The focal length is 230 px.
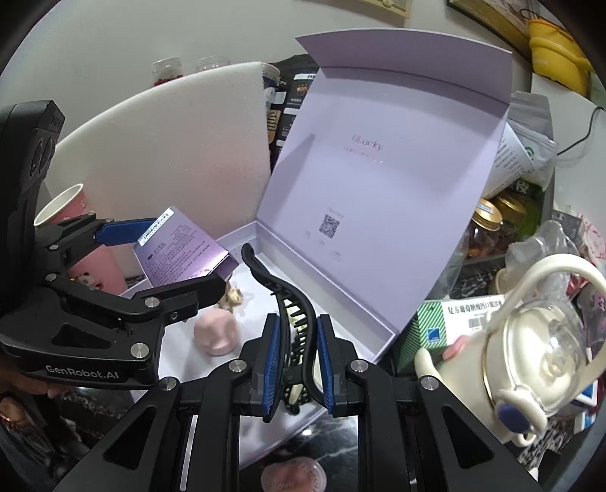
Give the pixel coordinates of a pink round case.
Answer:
(294, 477)

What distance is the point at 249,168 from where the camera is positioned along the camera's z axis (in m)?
0.258

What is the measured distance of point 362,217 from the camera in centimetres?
20.1

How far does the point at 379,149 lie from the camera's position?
0.184 m

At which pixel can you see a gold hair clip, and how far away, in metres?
(233, 297), 0.262 metres

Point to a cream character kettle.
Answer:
(530, 348)

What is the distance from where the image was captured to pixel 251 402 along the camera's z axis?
0.062 metres

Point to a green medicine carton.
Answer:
[455,322]

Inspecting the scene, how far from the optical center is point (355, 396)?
0.065 m

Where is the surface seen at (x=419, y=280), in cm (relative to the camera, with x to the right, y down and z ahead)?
(9.7, 1.7, 16.8)

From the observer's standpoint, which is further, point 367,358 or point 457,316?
point 367,358

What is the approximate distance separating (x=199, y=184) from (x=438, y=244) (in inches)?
9.91

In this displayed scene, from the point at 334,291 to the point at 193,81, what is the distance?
0.257m

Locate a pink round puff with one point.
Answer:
(216, 335)

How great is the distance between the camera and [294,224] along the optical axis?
0.256m

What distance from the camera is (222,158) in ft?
0.771

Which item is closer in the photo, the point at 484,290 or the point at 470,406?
the point at 470,406

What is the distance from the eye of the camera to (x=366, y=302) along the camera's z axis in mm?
202

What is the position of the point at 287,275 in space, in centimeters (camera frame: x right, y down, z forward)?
(-1.4, 2.2, 29.9)

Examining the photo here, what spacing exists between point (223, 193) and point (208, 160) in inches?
1.87

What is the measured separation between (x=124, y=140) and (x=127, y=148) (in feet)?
0.033

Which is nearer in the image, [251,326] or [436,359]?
[436,359]
